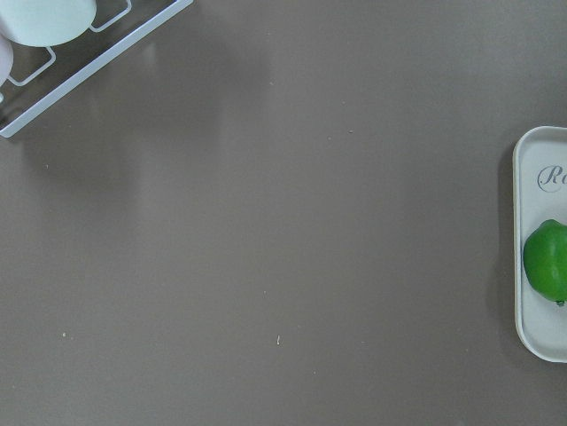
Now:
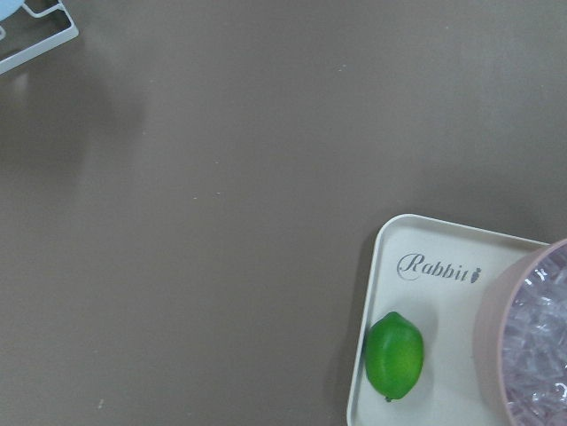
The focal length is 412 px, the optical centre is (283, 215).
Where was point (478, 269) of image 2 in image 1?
out of view
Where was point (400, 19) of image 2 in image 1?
out of view
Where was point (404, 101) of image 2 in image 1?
out of view
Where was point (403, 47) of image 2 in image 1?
out of view
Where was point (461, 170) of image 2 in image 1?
out of view
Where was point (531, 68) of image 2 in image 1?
out of view
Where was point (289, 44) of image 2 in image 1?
out of view
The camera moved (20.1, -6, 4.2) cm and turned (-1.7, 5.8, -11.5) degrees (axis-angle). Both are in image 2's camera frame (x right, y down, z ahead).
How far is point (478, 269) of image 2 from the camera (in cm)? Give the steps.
Match in image 1: out of view, so can't triangulate
Estimated depth: about 40.7 cm
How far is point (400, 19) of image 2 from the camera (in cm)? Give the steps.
Match in image 1: out of view, so can't triangulate
Estimated depth: about 42.6 cm
